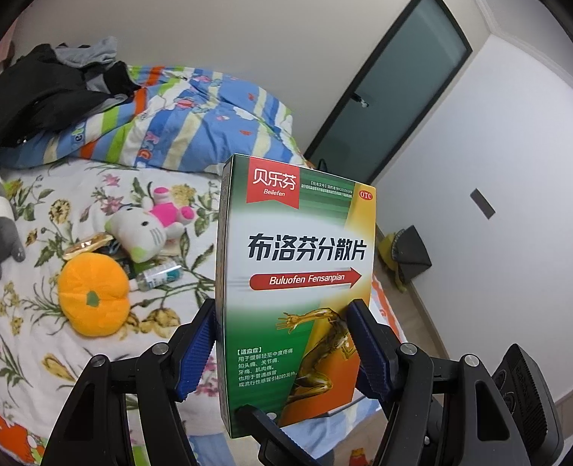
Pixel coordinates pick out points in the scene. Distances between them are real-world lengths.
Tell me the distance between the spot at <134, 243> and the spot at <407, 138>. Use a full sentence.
The estimated distance from the spot at <407, 138> to the spot at <134, 243> is 2.20 m.
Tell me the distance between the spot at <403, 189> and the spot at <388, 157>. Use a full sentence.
The estimated distance from the spot at <388, 157> to the spot at <403, 189> is 0.33 m.
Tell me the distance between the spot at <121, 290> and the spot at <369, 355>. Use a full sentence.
The estimated distance from the spot at <369, 355> to the spot at <121, 290> is 0.40 m.
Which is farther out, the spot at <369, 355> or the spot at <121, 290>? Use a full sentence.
Of the spot at <369, 355> and the spot at <121, 290>, the camera is farther from the spot at <121, 290>.
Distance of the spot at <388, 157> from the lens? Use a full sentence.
The spot at <388, 157> is at a depth of 1.96 m.
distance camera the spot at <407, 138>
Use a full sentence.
In camera coordinates, the spot at <407, 138> has a depth of 1.82 m.
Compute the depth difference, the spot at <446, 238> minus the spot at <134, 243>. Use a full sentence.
The distance from the camera to the spot at <446, 238> minus the distance to the spot at <134, 243> comes out to 1.25 m.
